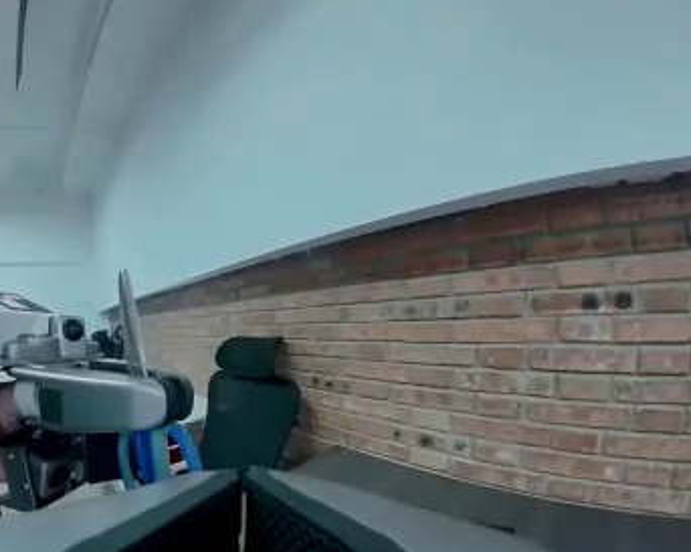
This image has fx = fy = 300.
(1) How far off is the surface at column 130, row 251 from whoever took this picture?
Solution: The z-distance from the camera to the surface at column 130, row 251 is 1.892m.
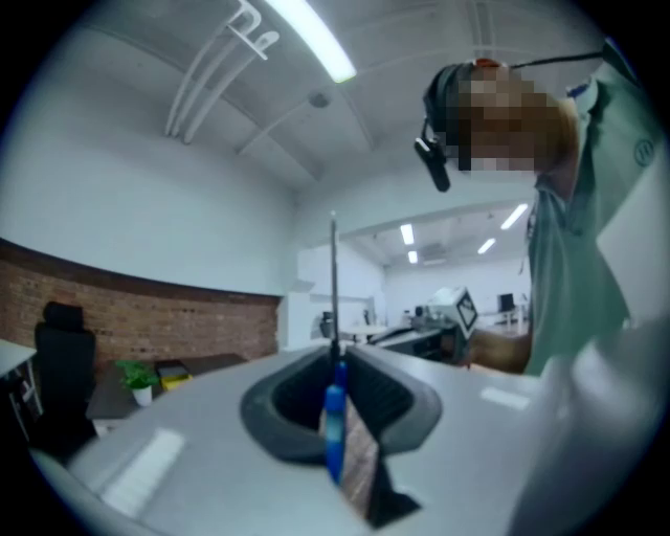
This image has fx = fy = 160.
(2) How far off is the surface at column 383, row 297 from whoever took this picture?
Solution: The z-distance from the camera to the surface at column 383, row 297 is 5.322m.
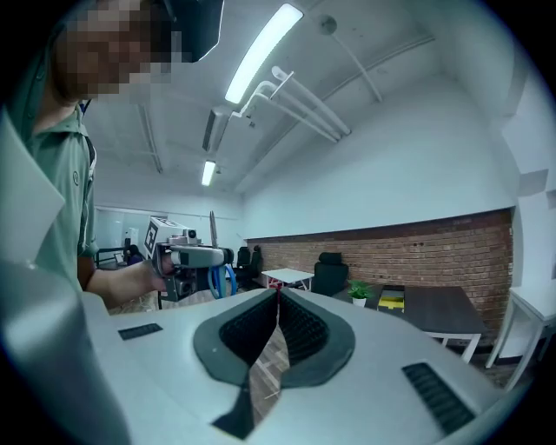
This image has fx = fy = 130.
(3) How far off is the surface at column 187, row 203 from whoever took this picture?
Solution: The z-distance from the camera to the surface at column 187, row 203 is 3.362m.
